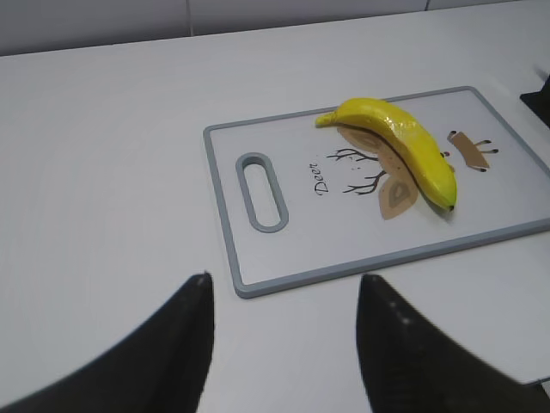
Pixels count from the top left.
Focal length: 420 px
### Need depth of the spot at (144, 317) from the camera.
0.363 m

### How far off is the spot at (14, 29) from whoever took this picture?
0.604 m

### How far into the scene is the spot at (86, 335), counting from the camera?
0.353 m

